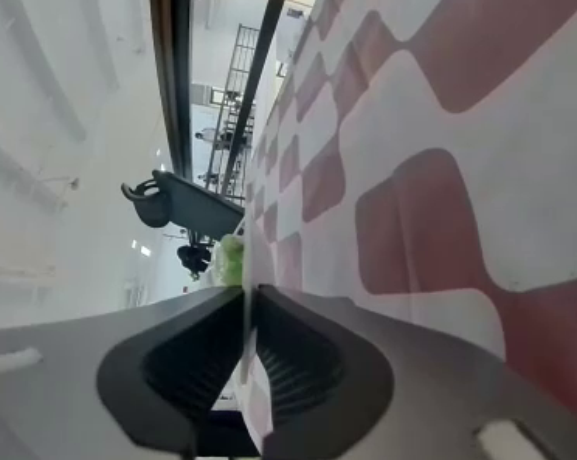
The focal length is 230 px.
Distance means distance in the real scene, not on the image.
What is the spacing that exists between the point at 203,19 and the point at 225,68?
1583 millimetres

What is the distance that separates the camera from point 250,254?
0.115 m

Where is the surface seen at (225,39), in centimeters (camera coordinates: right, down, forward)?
(-153.3, -489.4, 466.1)

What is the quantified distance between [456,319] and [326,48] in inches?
10.97

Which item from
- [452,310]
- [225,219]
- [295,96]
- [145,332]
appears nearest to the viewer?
[145,332]

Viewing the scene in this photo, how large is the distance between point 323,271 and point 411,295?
0.096m

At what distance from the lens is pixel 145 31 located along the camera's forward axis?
327.0 cm

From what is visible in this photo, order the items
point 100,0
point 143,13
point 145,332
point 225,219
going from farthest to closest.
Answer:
point 143,13 → point 100,0 → point 225,219 → point 145,332

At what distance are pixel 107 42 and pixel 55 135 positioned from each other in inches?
78.93

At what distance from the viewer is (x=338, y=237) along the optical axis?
187 mm

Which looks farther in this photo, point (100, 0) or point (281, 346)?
point (100, 0)

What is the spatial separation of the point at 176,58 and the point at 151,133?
198.35 inches

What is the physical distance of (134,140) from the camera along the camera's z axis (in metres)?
3.885

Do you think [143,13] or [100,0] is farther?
[143,13]

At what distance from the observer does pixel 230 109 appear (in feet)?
16.643

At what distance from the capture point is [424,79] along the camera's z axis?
10.4 cm

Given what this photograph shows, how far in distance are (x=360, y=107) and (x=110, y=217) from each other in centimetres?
498.4

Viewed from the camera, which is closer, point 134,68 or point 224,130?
point 134,68

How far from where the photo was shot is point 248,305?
11.1cm

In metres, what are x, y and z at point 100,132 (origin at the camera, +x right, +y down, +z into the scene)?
(-3.309, -1.591, 3.097)

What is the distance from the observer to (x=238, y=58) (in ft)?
16.118

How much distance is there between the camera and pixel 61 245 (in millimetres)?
2881

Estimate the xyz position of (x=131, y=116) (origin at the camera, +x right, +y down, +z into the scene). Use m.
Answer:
(-3.108, -2.142, 3.641)
